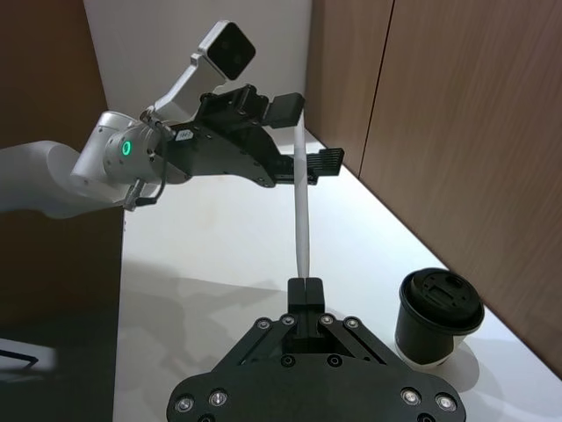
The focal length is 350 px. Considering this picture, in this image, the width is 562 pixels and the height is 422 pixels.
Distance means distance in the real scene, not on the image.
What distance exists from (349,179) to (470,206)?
0.314 m

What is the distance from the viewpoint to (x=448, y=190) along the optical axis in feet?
1.785

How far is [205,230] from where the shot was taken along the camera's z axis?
607 mm

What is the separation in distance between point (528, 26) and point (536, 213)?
0.705 feet

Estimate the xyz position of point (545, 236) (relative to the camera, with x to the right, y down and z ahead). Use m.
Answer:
(0.312, 0.029, 0.406)

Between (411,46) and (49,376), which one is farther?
(49,376)

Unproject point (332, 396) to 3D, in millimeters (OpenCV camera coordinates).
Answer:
(15, 55, 102)

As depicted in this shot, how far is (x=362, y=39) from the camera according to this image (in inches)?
27.72

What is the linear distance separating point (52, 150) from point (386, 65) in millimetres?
563

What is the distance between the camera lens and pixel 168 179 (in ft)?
1.062

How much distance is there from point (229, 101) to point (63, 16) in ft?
2.592

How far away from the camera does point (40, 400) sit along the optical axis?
3.491 feet

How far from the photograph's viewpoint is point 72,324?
126.5cm

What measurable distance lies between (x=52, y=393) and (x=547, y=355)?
1306mm

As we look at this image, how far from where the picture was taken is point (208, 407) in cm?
9.9

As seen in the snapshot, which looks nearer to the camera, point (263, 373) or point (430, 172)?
point (263, 373)

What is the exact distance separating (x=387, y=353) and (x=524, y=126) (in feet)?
1.331

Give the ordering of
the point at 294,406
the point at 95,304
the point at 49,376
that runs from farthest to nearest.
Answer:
the point at 95,304 > the point at 49,376 > the point at 294,406

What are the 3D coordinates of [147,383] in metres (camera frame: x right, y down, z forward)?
(-0.151, 0.194, 0.384)

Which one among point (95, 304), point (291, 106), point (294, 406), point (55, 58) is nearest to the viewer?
point (294, 406)

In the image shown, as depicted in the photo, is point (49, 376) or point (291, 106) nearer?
point (291, 106)

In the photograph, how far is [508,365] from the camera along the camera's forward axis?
1.391 ft

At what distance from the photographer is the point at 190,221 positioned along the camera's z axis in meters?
0.626
